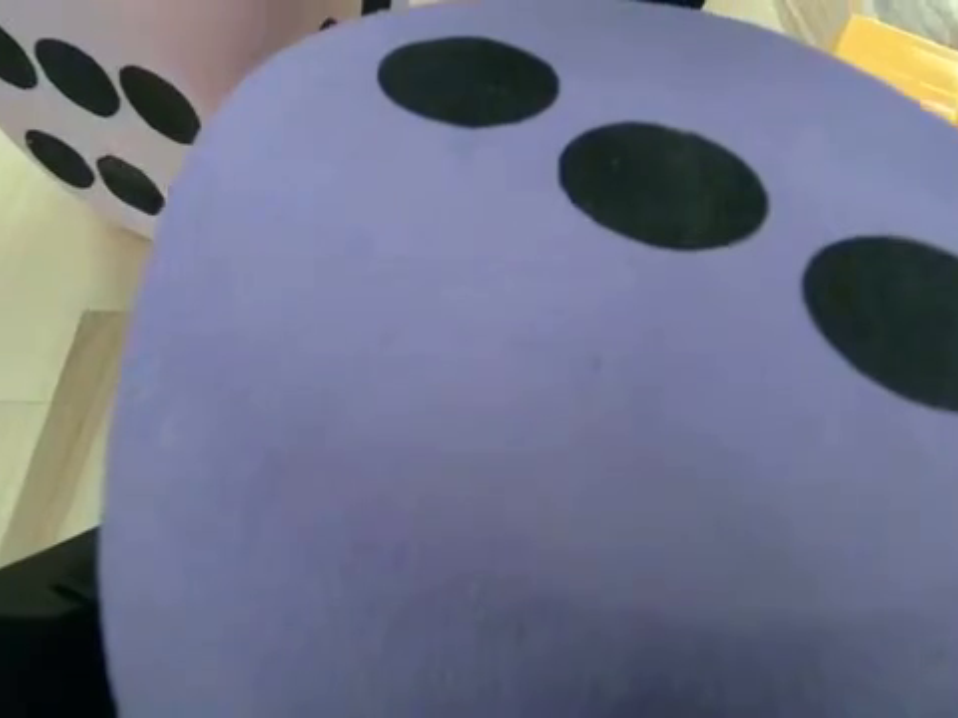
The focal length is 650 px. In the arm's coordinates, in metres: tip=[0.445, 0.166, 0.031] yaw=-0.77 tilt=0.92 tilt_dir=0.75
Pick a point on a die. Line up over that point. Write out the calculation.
Die: at (98, 78)
Going straight down, the gripper lands at: (509, 546)
Error right in the picture ≈ -0.085 m
Error up in the picture ≈ 0.072 m
Picture right, in the arm's axes = (cos(yaw), sin(yaw)) = (cos(-0.77), sin(-0.77)) = (0.718, -0.696)
Picture up, in the arm's axes = (-sin(yaw), cos(yaw)) = (0.696, 0.718)
Move = error right × picture right + error up × picture up = -0.085 × (0.718, -0.696) + 0.072 × (0.696, 0.718) = (-0.011, 0.111) m
Target = tip + move = (0.445, 0.166) + (-0.011, 0.111) = (0.434, 0.277) m
Distance to move = √((-0.011)² + 0.111²) = 0.112 m
Lined up to begin with (within 0.02 m)? 0.112 ≥ 0.02, so no
